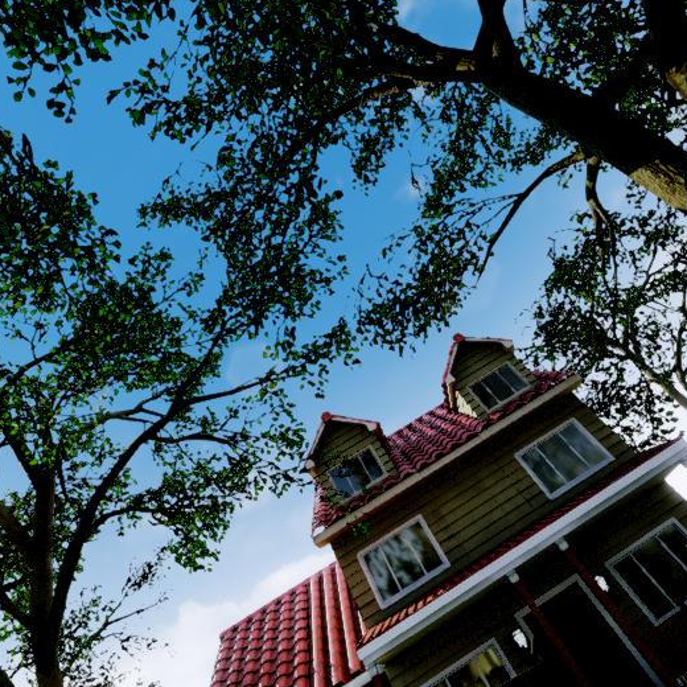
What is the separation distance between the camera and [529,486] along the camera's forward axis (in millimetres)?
11134

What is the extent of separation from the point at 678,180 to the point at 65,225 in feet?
31.3

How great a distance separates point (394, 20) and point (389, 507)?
14.6 m

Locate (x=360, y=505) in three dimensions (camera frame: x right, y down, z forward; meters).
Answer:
(0.46, 4.53, 12.02)

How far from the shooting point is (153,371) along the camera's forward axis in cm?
1430

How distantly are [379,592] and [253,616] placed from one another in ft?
20.8

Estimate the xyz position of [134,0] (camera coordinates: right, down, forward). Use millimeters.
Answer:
(-3410, -5581, 6702)

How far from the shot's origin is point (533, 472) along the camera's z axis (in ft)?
37.1

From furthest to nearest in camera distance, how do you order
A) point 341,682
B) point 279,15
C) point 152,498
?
point 152,498
point 341,682
point 279,15

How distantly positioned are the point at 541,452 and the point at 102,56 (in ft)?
42.0

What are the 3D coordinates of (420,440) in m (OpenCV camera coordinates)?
(2.49, 3.13, 13.77)

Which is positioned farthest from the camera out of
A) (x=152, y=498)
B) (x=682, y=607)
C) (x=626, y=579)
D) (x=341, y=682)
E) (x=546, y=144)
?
(x=546, y=144)

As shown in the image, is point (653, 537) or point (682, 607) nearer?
point (682, 607)

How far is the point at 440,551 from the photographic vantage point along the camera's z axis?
35.6 feet

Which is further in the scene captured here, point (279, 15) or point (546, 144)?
point (546, 144)

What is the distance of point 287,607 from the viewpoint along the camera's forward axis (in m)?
14.0

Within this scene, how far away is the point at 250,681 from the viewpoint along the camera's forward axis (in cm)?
1186

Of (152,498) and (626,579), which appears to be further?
(152,498)

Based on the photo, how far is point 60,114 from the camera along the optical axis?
6036 mm

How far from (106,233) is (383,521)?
9796 millimetres

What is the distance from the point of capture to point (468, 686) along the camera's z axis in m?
9.34

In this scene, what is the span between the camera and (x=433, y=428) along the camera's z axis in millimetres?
14303

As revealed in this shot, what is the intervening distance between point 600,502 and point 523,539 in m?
1.75
